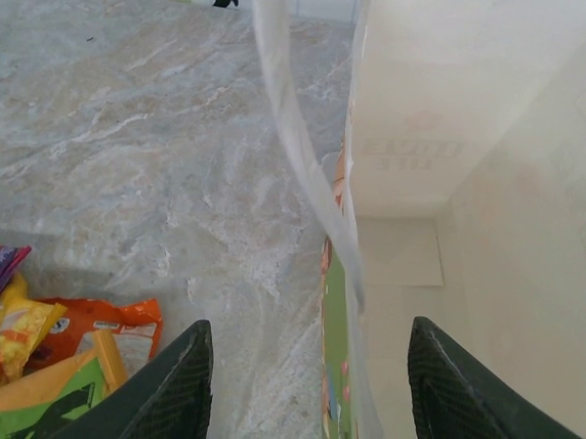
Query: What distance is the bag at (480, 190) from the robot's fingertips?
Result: Looks like 10.0 inches.
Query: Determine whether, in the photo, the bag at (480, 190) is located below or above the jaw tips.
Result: The bag at (480, 190) appears above the jaw tips in the photo.
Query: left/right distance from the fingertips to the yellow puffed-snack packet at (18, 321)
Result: About 8.5 inches left.
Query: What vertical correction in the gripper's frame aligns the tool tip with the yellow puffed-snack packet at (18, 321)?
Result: It's 5.5 inches down in the gripper's frame.
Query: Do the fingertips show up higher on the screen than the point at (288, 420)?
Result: Yes.
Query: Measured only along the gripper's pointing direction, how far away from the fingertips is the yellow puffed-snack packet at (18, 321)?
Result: Still 5.9 inches.
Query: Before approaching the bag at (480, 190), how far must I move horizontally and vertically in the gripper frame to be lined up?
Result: It's 5.2 inches right and 2.3 inches down.
